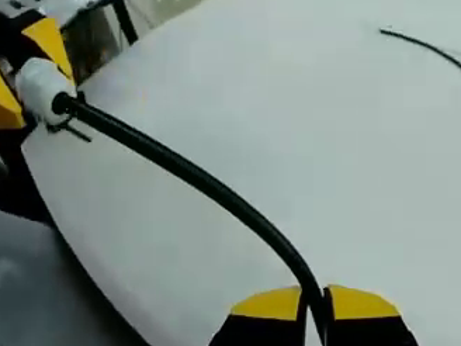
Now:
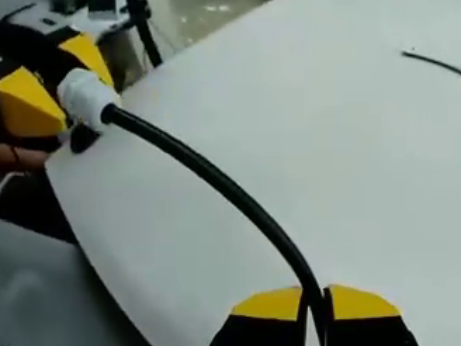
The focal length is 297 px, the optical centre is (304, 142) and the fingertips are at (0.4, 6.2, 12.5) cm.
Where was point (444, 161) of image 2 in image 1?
[425, 143]
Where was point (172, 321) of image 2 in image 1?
[162, 317]
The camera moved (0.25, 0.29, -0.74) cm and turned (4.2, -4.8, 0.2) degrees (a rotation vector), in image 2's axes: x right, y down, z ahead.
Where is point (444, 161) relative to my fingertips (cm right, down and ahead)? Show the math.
In image 1: (425, 143)
Lens distortion: too large to triangulate
Depth by eye ≈ 32.1 cm
Right of the camera ≈ 16.4 cm
Down from the camera ≈ 2.1 cm
Offset = (right, down, depth) - fingertips = (16.4, 2.1, 32.1) - (0.4, 6.2, 12.5) = (16.0, -4.1, 19.6) cm
Between the fingers? no
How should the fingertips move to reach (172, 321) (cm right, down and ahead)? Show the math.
In image 1: (162, 317)
Lens distortion: too large to triangulate
Depth by eye ≈ 22.2 cm
Right of the camera ≈ -12.4 cm
Down from the camera ≈ 16.8 cm
Offset = (right, down, depth) - fingertips = (-12.4, 16.8, 22.2) - (0.4, 6.2, 12.5) = (-12.8, 10.6, 9.7) cm
Between the fingers? no
